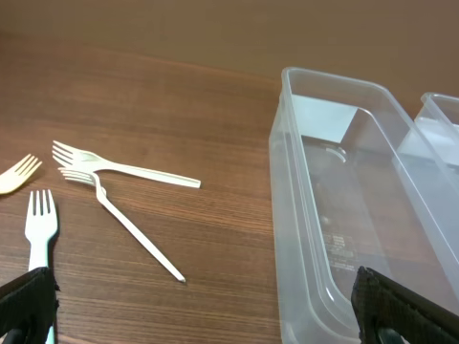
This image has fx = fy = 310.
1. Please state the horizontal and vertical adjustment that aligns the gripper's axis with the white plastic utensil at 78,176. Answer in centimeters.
Left: 13.4 centimeters; down: 7.4 centimeters
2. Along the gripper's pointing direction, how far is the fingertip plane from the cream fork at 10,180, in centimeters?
20.0 centimeters
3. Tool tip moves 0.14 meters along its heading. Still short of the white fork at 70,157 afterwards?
Yes
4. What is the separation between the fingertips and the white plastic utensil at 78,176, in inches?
10.5 inches
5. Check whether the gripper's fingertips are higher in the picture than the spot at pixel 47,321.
Yes
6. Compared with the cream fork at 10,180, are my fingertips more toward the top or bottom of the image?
Bottom
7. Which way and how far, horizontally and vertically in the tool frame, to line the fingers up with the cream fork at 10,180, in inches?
Left: 7.6 inches; down: 2.7 inches
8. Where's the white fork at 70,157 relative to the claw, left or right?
Left
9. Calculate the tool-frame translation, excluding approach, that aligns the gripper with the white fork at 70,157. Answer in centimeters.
Left: 15.2 centimeters; down: 6.4 centimeters
